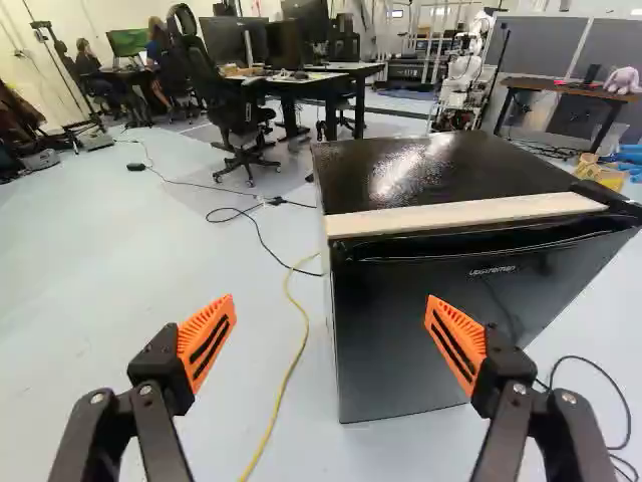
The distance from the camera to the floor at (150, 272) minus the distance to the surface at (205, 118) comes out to -292 centimeters.
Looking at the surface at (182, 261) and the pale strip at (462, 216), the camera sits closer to the pale strip at (462, 216).
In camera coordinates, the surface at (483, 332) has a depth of 13 centimeters.
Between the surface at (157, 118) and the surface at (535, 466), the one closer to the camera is the surface at (535, 466).
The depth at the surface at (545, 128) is 258 centimeters.
